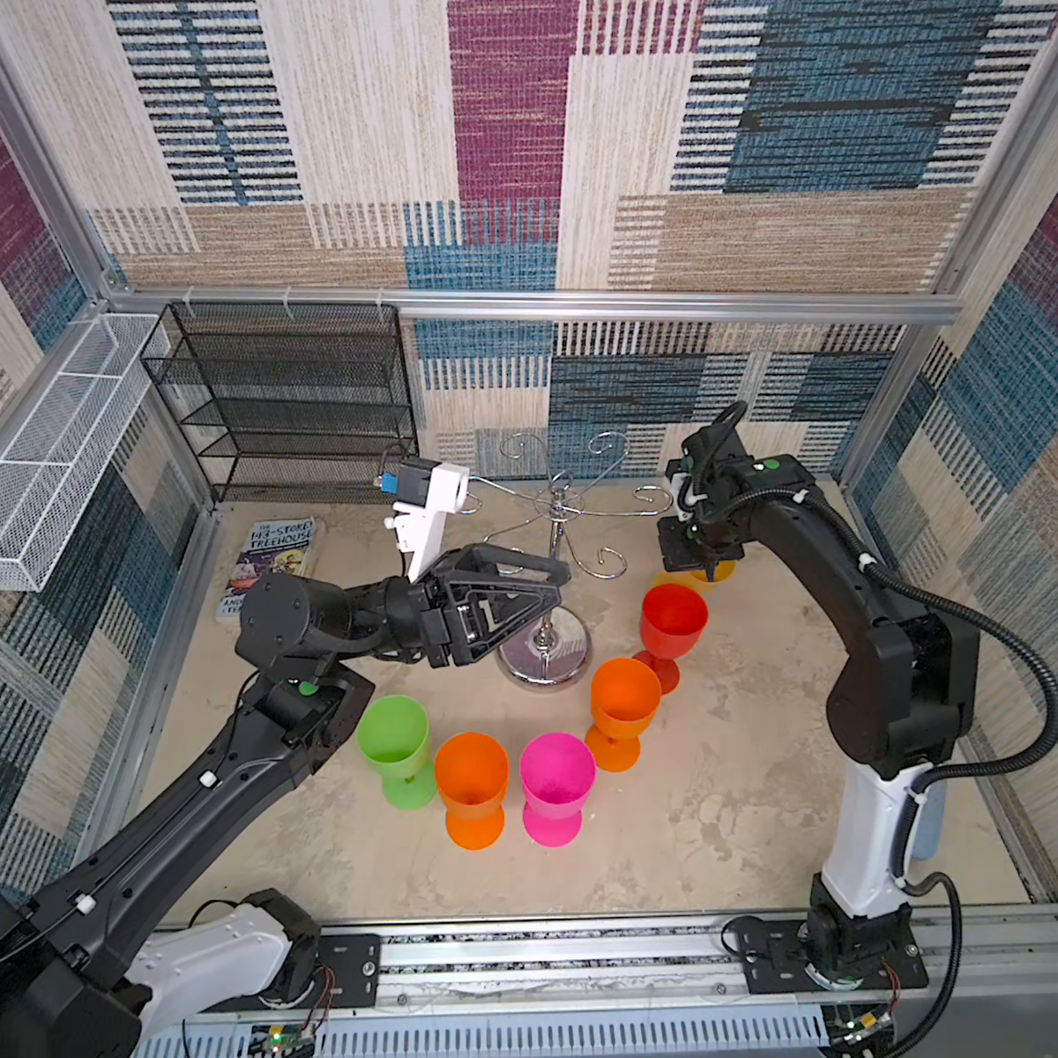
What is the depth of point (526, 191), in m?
0.869
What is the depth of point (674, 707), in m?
0.958
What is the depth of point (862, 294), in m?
0.998
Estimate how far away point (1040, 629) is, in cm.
83.5
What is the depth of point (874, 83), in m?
0.779
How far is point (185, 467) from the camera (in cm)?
119.1
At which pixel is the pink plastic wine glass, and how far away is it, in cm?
(555, 778), 79.7 cm
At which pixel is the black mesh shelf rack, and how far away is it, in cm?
(313, 401), 112.4 cm
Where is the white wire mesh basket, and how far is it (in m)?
(2, 539), 0.711 m
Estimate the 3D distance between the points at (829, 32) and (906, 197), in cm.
25.3
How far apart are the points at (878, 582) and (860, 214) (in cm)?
61.2
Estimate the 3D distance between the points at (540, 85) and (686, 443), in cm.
44.3
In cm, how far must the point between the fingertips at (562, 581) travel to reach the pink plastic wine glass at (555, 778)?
39.0
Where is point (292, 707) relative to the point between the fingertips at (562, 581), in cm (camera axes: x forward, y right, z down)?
1.6, -20.5, 9.7
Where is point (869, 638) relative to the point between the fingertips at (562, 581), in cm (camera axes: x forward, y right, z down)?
2.2, 24.1, 4.5
